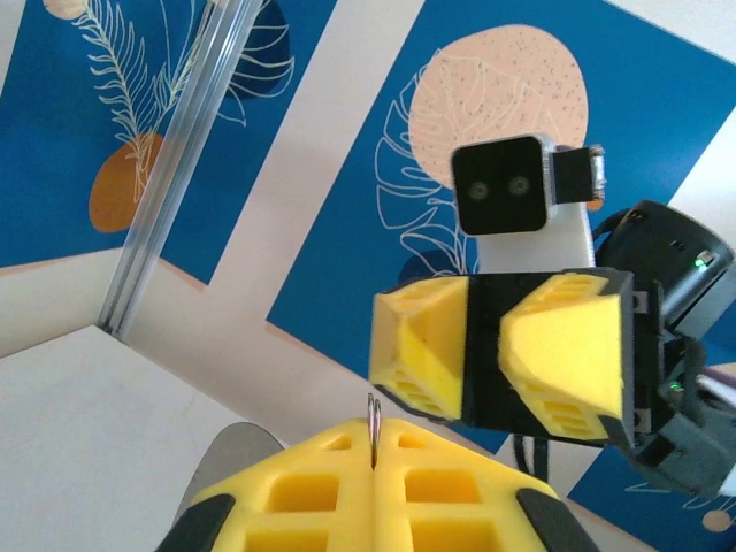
From the viewpoint of this photo, the surface at (499, 280) is 198 mm away.
The image puts the surface at (598, 415) at a depth of 120 mm.
Of the surface at (62, 37) and the surface at (35, 412), the more distant from the viewpoint is the surface at (35, 412).
